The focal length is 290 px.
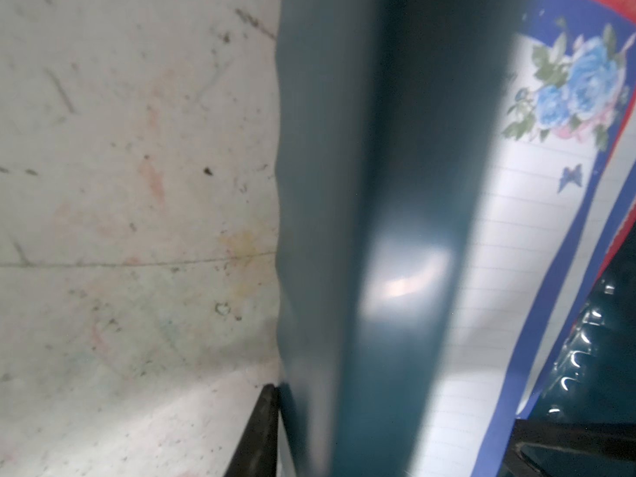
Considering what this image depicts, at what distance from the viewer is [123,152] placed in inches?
2.47

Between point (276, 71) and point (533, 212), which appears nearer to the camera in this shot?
point (276, 71)

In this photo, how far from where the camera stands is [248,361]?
10.1 centimetres

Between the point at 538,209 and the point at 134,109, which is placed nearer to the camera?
the point at 134,109

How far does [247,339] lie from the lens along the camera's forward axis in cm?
9.7

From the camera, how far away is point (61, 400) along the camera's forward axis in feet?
0.243

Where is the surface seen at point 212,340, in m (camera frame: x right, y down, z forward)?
(-0.034, 0.030, 0.091)

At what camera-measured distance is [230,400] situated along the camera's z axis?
0.103 meters

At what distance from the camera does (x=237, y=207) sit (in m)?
0.080

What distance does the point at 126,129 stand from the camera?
0.202 ft

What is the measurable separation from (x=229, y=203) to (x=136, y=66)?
35 mm

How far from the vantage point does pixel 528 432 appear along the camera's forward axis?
0.153 m

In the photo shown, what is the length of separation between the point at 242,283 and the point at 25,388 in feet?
0.190

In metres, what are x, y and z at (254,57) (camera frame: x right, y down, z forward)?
(-0.016, -0.041, 0.069)

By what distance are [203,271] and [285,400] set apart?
0.046 m

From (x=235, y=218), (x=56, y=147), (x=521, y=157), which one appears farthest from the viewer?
(x=521, y=157)

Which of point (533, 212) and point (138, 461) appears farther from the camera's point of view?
point (533, 212)

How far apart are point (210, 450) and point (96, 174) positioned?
97 mm

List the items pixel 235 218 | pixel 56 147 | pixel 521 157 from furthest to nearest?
1. pixel 521 157
2. pixel 235 218
3. pixel 56 147

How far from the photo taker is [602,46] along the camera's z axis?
0.098 m

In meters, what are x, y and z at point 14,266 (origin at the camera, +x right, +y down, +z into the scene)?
(-0.066, 0.006, 0.060)

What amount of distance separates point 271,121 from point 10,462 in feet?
0.359
